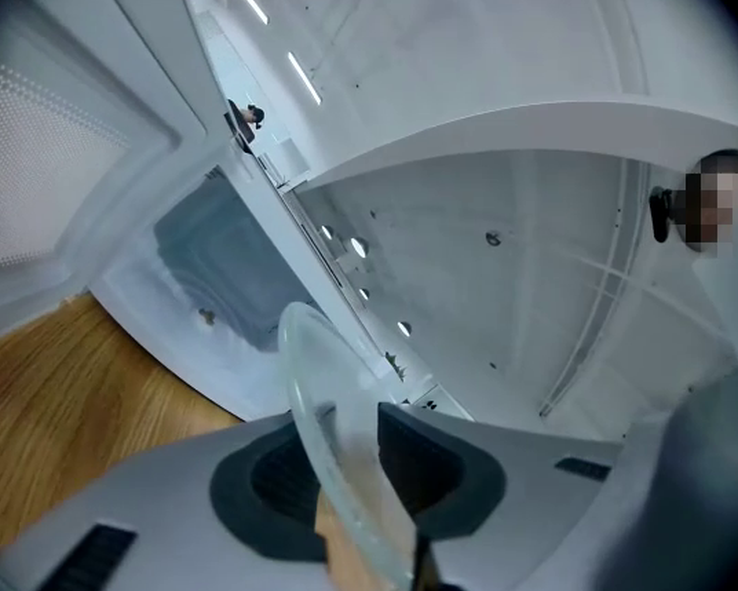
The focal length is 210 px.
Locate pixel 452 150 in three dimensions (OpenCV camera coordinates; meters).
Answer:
(0.549, -0.931, 1.161)

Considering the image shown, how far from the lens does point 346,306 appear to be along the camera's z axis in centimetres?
25.6

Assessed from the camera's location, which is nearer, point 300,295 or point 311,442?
point 311,442

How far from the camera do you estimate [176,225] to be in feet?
0.857

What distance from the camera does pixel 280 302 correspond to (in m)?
0.463

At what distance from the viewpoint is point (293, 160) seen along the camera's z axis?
150.15 inches

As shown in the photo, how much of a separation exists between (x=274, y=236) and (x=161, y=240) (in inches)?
9.19

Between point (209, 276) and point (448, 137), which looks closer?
point (209, 276)

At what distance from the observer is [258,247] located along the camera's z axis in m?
0.395

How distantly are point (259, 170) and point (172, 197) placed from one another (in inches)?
3.56

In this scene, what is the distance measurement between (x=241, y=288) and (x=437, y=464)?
1.556ft

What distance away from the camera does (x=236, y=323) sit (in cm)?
37.9

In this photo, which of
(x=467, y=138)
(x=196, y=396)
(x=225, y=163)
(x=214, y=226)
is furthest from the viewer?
(x=467, y=138)

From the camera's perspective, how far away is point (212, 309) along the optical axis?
326 millimetres

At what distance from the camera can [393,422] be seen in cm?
9.1

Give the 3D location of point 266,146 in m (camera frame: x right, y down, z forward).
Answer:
(-2.013, -3.053, 3.418)

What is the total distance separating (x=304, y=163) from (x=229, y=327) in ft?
15.559

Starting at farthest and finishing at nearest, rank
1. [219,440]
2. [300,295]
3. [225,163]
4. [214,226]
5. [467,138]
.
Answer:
[467,138] → [300,295] → [214,226] → [225,163] → [219,440]

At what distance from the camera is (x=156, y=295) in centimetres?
20.8

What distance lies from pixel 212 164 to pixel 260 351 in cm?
35.6

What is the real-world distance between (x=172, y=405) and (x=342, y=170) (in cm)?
305.3

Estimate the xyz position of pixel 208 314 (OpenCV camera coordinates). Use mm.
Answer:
(-281, 33, 304)

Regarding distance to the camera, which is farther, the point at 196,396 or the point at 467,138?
the point at 467,138
